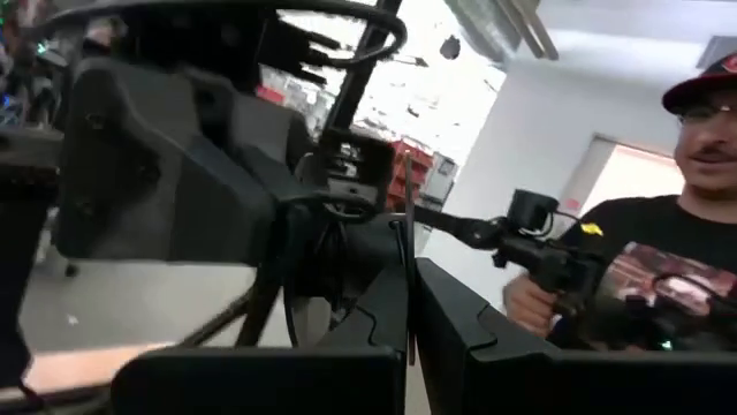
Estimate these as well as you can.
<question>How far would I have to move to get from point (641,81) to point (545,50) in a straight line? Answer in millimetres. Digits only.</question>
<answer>826</answer>
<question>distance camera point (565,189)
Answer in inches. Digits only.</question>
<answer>130.7</answer>
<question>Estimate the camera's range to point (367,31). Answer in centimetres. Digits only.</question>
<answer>60.4</answer>
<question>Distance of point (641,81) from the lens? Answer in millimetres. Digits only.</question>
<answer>3015</answer>
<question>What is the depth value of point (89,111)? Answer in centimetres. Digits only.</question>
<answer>10.9</answer>
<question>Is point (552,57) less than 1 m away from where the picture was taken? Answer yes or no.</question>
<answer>No</answer>
